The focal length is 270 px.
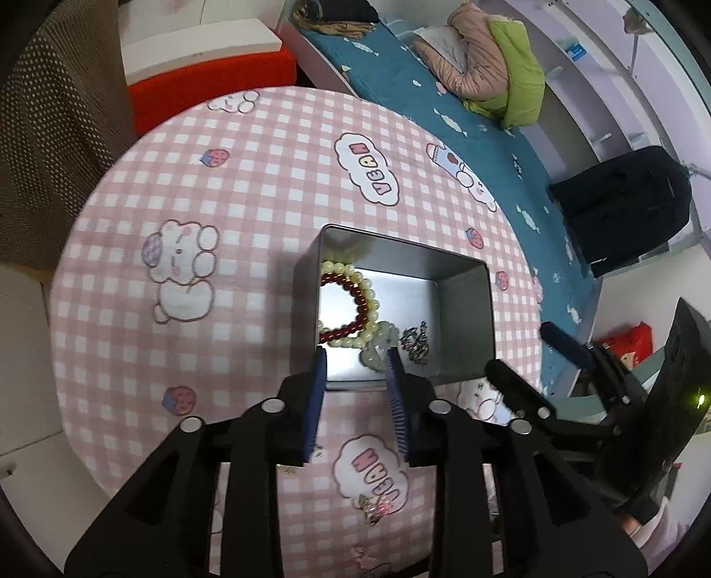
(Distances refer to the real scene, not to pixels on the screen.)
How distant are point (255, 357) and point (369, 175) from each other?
205 millimetres

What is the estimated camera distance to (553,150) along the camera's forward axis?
1.183 metres

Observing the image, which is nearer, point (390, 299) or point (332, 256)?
point (332, 256)

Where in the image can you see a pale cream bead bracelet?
(371, 306)

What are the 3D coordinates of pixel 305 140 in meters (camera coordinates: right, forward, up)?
(-0.052, 0.243, 0.147)

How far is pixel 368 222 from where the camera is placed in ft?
0.820

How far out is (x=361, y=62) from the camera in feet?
2.538

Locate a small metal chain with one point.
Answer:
(415, 340)

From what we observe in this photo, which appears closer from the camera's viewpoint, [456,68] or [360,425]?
[360,425]

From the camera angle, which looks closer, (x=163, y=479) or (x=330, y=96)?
(x=163, y=479)

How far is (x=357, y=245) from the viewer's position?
182 millimetres

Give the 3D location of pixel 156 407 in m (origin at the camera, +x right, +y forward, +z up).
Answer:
(-0.141, 0.139, -0.085)

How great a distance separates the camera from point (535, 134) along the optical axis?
4.020ft

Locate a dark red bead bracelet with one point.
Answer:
(342, 329)

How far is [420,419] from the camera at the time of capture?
7.6cm

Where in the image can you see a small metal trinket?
[372,508]

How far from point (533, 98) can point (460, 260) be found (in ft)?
4.500

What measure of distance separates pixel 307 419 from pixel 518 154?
1549 millimetres

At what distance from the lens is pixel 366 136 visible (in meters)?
0.279

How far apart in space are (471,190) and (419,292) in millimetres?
191

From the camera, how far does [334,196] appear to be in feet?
0.792

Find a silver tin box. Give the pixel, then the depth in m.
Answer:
[462, 320], 0.228 m

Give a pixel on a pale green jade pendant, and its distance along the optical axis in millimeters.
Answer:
(378, 351), 216 millimeters
